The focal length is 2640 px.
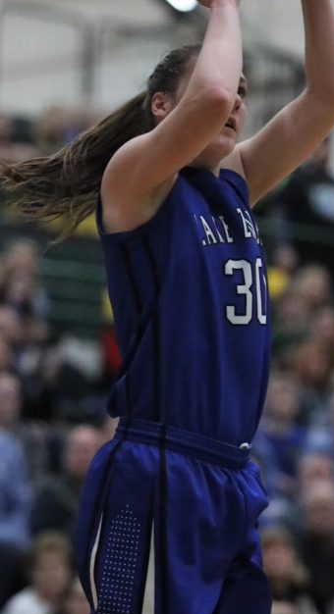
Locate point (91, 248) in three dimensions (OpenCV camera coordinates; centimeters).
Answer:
(-59, -46, 2083)

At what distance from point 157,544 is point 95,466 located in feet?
0.98

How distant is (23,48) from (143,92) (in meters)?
25.7

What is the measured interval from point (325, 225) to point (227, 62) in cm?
1677

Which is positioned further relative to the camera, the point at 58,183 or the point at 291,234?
the point at 291,234

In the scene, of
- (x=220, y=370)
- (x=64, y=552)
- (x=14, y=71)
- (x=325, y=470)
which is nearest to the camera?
(x=220, y=370)

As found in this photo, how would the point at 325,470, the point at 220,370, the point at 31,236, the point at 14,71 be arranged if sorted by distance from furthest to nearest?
1. the point at 14,71
2. the point at 31,236
3. the point at 325,470
4. the point at 220,370

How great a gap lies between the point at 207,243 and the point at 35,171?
0.64 m

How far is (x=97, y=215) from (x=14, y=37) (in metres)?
26.5

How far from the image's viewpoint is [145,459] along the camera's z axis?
5.72 m

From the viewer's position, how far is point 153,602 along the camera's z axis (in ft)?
18.5

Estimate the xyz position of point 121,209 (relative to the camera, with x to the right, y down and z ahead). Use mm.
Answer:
(-100, -214, 5775)

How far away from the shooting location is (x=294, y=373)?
54.9ft

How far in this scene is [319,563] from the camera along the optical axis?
12344 mm

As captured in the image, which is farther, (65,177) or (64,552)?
(64,552)

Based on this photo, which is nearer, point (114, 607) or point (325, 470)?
point (114, 607)

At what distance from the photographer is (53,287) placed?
789 inches

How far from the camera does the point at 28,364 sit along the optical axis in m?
15.6

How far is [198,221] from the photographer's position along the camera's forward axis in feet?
19.2

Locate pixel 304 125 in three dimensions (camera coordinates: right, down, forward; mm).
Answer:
(331, -440, 6359)

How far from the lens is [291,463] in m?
14.8

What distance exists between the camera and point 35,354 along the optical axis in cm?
1577

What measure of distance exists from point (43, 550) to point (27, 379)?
166 inches
